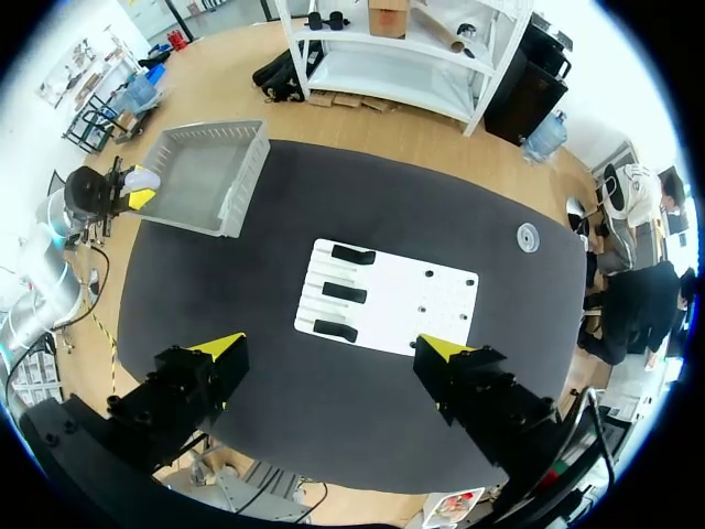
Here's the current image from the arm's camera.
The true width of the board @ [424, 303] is 159 mm.
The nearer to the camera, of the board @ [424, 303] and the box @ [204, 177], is the board.
